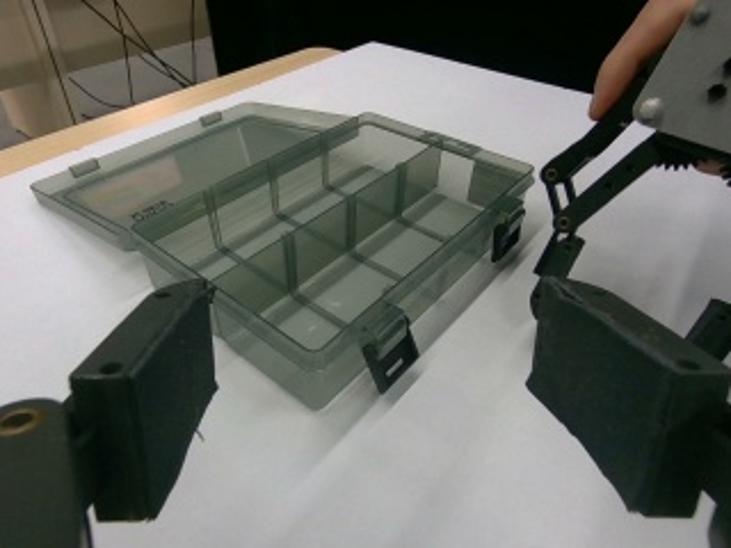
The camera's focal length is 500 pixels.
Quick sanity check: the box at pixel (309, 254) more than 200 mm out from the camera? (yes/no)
yes
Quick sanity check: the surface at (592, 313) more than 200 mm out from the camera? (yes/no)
no
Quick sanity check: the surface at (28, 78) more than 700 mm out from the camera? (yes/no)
yes
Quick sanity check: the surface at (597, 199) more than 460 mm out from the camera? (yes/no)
no
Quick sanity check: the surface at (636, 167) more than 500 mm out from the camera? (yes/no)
no
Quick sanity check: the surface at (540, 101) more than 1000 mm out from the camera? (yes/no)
no
